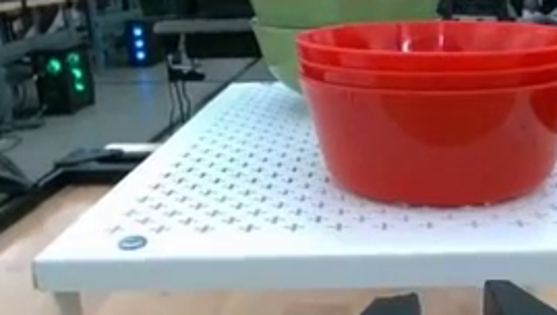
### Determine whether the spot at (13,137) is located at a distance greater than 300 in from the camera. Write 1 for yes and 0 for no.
0

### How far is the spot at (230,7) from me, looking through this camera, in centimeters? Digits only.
120.3

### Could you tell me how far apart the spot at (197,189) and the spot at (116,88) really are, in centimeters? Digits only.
581.1

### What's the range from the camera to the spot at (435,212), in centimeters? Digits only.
24.8

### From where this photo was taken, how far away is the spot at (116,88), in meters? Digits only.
5.931

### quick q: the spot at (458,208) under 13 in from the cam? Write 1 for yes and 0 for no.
1

